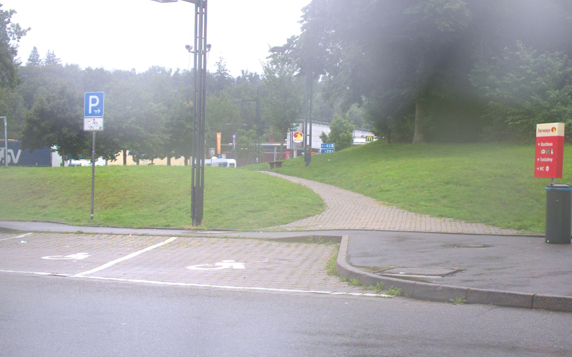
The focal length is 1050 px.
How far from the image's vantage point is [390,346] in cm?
875

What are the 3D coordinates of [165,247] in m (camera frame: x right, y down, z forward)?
(-2.18, 1.24, 19.00)

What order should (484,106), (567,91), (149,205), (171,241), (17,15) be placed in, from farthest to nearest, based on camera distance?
(17,15) → (484,106) → (567,91) → (149,205) → (171,241)

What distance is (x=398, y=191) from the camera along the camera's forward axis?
29.5m

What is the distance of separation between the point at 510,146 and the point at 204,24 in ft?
66.7

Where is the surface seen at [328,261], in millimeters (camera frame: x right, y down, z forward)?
(648, 1252, 15954)

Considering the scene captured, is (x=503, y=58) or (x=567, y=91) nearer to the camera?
(x=567, y=91)

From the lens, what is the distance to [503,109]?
46.9m

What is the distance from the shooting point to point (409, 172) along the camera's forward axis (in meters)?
33.7

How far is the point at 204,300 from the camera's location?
11.8m

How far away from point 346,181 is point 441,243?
18.9m

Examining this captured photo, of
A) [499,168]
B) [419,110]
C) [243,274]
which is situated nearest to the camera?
[243,274]

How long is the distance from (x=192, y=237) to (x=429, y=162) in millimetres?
16283

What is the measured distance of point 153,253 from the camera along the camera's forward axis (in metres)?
18.0

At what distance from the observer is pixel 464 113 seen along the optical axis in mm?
50046

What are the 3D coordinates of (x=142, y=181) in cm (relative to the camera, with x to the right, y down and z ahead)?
(-402, 9, 2940)

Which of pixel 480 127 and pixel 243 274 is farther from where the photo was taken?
pixel 480 127

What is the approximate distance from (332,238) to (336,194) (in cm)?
1130

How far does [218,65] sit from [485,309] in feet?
44.4

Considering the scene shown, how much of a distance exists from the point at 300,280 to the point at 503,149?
26.7 meters

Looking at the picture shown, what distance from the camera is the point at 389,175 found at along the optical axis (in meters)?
34.4

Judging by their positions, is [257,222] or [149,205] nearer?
[257,222]

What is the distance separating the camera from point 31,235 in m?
22.2
